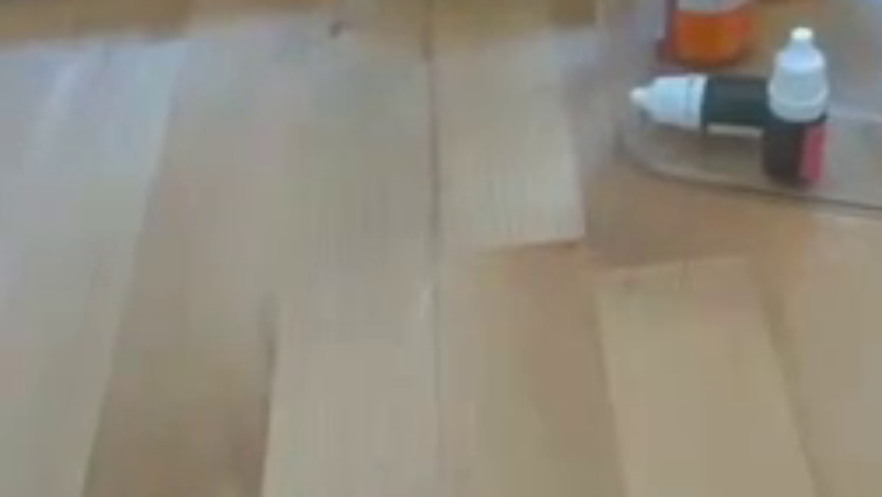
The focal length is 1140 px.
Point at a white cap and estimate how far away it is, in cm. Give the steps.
Pixel: (803, 68)
Endpoints: (798, 29), (798, 120)
Apparent span = 120 − 29 = 91 px
Actual span ≈ 2.7 cm
Depth = focal length × actual span / apparent span = 1140 × 2.7 / 91 = 33.8 cm
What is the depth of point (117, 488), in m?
0.295
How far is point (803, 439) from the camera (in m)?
0.296
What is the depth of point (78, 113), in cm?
40.5
